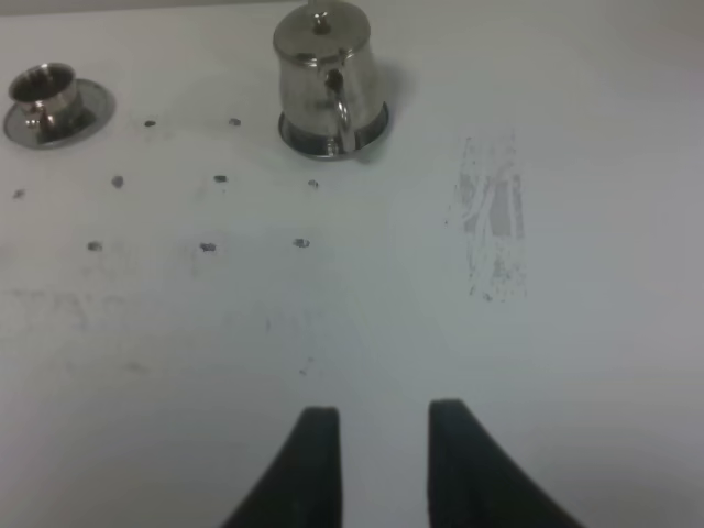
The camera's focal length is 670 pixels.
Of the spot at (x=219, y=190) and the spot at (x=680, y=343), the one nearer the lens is the spot at (x=680, y=343).
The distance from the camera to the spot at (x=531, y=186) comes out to 50 centimetres.
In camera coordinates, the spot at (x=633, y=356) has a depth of 41 centimetres.
